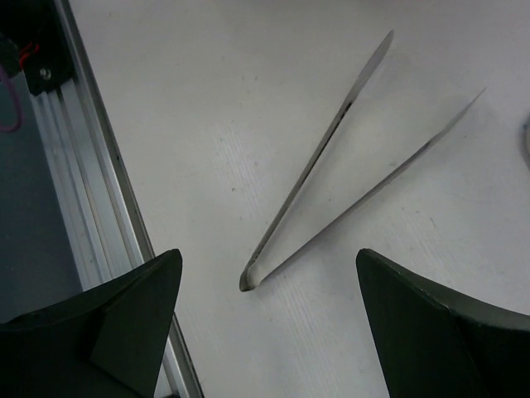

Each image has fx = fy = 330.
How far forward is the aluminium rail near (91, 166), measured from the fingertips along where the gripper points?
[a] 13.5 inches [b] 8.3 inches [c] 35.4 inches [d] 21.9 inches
b
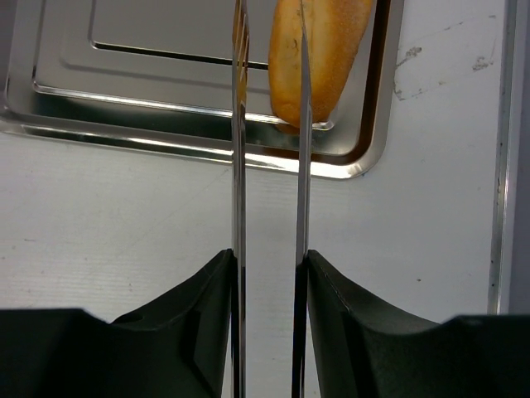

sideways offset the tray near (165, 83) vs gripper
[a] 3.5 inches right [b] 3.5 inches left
b
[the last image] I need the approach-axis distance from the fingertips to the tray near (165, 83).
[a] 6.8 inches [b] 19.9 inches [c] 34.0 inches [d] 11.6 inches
a
